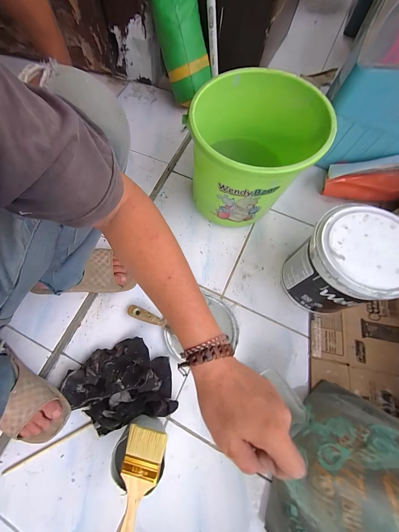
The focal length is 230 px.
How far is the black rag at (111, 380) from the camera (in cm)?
49.7
